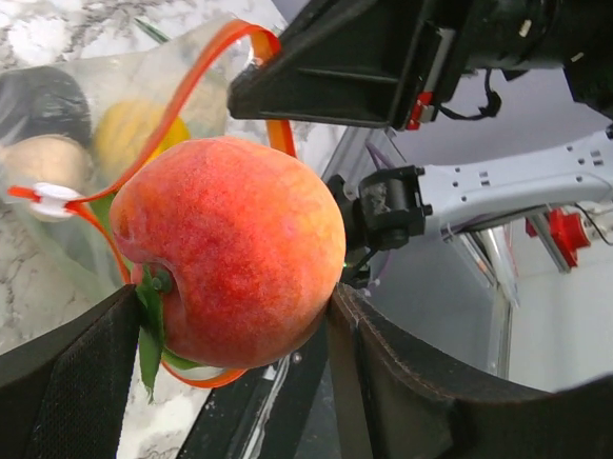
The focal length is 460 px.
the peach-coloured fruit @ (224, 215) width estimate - 49 mm
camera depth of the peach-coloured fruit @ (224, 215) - 118 mm
